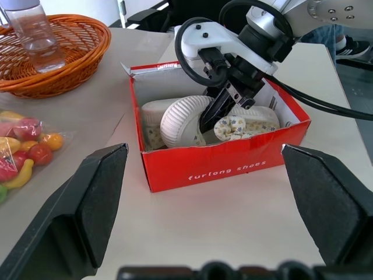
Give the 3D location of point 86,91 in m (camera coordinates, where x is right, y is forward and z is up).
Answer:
(-0.189, 0.430, 0.092)

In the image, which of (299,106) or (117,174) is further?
(299,106)

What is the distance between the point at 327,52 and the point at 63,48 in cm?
59.2

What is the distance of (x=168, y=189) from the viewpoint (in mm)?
280

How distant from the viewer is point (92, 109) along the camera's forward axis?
394 mm

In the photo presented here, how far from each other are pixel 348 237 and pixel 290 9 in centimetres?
21.2

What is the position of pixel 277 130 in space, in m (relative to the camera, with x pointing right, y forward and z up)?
(0.096, 0.243, 0.011)

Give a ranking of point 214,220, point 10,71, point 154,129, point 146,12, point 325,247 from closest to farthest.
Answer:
point 325,247 < point 214,220 < point 154,129 < point 10,71 < point 146,12

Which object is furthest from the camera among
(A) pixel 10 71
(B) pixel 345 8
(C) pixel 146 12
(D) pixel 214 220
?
(C) pixel 146 12

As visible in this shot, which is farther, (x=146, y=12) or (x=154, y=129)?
(x=146, y=12)

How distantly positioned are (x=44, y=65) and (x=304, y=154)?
1.605 feet

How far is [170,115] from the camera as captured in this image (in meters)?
0.272

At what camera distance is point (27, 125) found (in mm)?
297

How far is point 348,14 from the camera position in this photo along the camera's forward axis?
195 millimetres

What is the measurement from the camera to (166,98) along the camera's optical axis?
36.0cm

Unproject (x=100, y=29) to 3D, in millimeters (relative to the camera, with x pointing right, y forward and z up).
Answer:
(-173, 459, 224)

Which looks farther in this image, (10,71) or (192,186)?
(10,71)

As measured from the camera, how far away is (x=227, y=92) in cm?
24.9

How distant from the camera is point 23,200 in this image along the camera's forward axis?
28.2 centimetres

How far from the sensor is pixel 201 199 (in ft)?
0.887

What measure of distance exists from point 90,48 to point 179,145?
13.93 inches

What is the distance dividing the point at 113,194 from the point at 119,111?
1.060 feet
